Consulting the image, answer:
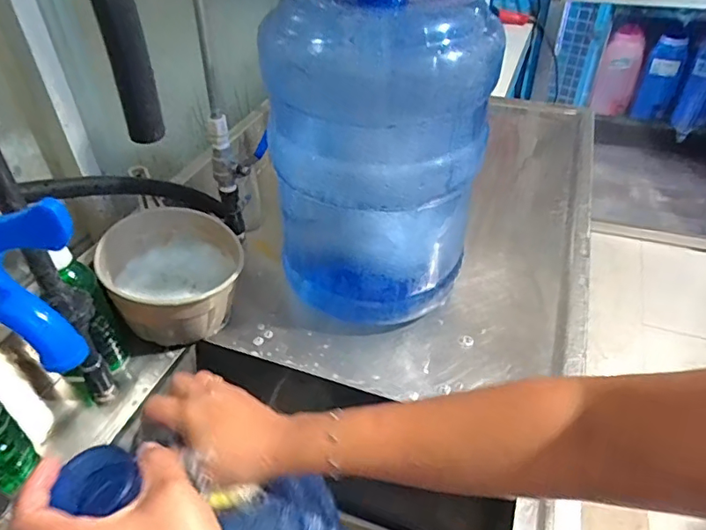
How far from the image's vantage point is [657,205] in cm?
241.9

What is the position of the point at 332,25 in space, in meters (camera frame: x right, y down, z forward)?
(-0.018, -0.213, 0.457)

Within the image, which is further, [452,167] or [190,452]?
[452,167]

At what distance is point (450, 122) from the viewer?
501 millimetres

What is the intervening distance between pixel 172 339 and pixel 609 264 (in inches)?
72.58

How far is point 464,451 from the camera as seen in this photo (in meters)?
0.345

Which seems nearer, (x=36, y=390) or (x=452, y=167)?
(x=452, y=167)

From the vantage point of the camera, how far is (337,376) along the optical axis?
2.029 feet

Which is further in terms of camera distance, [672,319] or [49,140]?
[672,319]

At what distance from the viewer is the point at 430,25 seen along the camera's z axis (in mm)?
461

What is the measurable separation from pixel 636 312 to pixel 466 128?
1.592 m

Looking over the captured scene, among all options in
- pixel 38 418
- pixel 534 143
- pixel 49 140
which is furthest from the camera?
pixel 534 143

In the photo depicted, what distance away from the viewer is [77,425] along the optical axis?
23.01 inches

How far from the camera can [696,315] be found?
1.770 meters

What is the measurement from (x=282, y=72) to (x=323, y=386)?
36.1 cm

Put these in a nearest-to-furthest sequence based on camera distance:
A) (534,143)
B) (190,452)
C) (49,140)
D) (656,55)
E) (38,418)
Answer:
1. (190,452)
2. (38,418)
3. (49,140)
4. (534,143)
5. (656,55)

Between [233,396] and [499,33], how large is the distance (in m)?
0.434

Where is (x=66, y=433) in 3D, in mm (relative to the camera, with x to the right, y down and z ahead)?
(-322, 189, 576)

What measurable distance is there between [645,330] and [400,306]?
146.1 centimetres

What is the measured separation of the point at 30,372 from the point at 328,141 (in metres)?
0.439

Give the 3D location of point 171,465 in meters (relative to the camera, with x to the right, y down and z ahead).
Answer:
(-0.110, 0.121, 0.310)

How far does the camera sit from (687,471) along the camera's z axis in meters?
0.282

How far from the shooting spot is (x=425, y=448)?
0.352 metres
